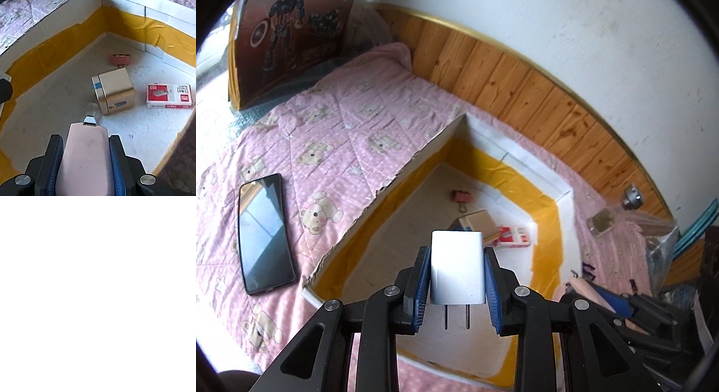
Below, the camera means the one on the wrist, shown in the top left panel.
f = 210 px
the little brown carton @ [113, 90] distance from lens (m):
0.27
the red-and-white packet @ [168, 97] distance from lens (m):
0.28
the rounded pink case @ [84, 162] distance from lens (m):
0.10
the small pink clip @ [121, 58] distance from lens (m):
0.35
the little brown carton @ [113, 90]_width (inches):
2
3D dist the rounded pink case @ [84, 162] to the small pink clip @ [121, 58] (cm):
27
